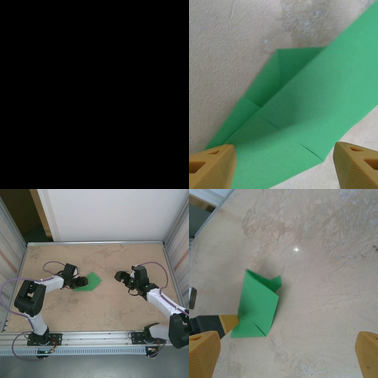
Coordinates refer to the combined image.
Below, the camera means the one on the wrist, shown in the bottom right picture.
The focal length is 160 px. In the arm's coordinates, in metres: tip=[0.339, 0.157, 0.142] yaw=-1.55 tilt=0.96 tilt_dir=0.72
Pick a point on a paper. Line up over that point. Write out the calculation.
Paper: at (258, 303)
Going straight down, the gripper lands at: (360, 326)
Offset right in the image ≈ -0.177 m
Offset up in the image ≈ 0.037 m
Image right, in the arm's axes = (cos(yaw), sin(yaw)) = (cos(-1.55), sin(-1.55)) = (0.021, -1.000)
Image up, in the arm's axes = (-sin(yaw), cos(yaw)) = (1.000, 0.021)
Move = offset right · image right + offset up · image up = -0.177 · (0.021, -1.000) + 0.037 · (1.000, 0.021) = (0.033, 0.178) m
New position = tip + move = (0.339, 0.157) + (0.033, 0.178) = (0.372, 0.335) m
Length of the move = √(0.033² + 0.178²) = 0.181 m
Lined up to begin with (within 0.02 m)? 0.181 ≥ 0.02, so no
